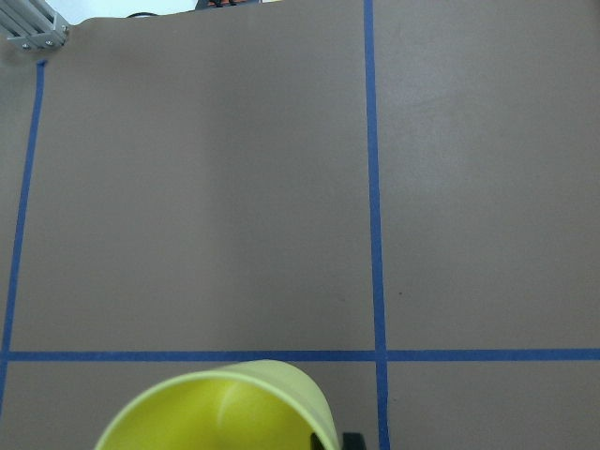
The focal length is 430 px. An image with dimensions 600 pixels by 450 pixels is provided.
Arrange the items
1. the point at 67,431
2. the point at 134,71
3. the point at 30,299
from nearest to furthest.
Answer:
the point at 67,431 < the point at 30,299 < the point at 134,71

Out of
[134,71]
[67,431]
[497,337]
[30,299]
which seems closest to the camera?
[497,337]

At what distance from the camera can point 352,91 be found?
46.9cm

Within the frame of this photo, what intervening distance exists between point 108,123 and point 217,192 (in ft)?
0.541

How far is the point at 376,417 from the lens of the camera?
1.280 feet

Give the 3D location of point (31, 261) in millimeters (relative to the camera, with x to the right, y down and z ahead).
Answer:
(-298, 42, 478)

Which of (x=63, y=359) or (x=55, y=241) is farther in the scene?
(x=55, y=241)

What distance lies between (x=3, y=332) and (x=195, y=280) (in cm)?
22.0

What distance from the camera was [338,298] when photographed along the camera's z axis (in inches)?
16.53

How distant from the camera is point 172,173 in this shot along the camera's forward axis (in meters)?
0.478

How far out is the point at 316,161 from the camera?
0.456 metres

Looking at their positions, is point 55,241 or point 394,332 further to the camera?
point 55,241

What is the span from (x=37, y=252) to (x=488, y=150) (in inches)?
19.47

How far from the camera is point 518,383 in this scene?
38.0 cm

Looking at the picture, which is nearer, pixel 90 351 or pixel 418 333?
pixel 418 333

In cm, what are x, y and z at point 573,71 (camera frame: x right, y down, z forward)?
(27.7, -15.4, 43.7)

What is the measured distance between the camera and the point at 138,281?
0.454m

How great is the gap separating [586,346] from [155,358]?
401 mm

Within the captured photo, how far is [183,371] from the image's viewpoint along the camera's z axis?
0.426m

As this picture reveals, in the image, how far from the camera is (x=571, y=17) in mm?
451

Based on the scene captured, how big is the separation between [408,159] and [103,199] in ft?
1.099

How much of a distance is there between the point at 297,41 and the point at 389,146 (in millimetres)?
166

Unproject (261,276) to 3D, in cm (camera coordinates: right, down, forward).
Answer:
(-4.0, 5.3, 43.7)
